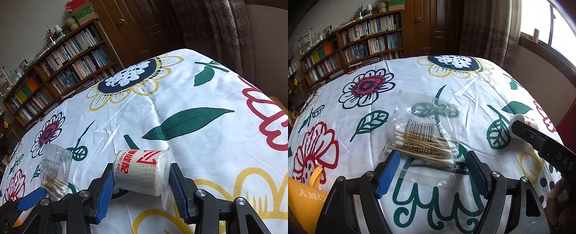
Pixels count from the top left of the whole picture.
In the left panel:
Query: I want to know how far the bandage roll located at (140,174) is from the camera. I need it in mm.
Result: It's about 95 millimeters away.
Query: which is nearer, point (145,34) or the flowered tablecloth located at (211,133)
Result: The flowered tablecloth located at (211,133) is nearer the lens.
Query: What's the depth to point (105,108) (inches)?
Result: I'd say 10.2 inches.
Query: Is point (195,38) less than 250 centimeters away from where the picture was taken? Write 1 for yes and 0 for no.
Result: 1
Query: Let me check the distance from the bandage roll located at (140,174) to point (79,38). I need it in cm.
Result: Close to 150.6 centimeters.
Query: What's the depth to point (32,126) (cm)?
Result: 145.6 centimeters, roughly.
